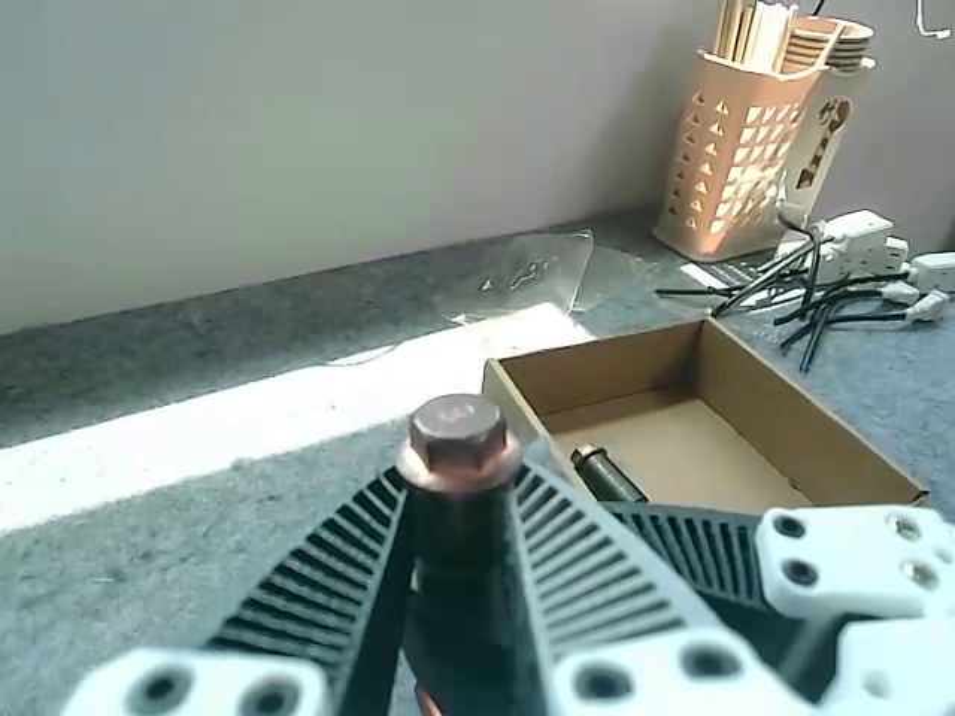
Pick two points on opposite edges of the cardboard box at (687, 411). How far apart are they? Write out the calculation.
True size ~ 18.7 cm
Edge pixels: (484, 387), (856, 431)
Size in pixels = sqrt((856 - 484)**2 + (431 - 387)**2) = 375 px
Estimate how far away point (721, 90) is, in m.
0.526
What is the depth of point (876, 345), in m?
0.499
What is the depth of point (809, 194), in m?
0.619
